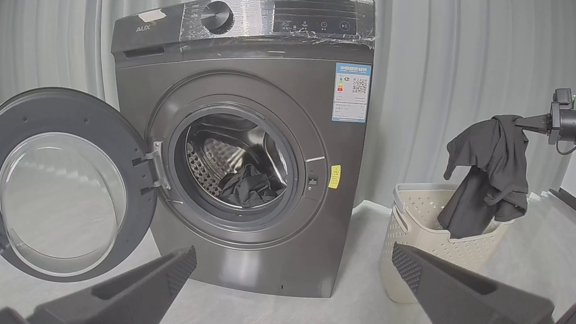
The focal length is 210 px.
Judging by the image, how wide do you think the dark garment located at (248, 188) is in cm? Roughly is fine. 14
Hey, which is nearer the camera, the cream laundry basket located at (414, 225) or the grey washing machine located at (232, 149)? cream laundry basket
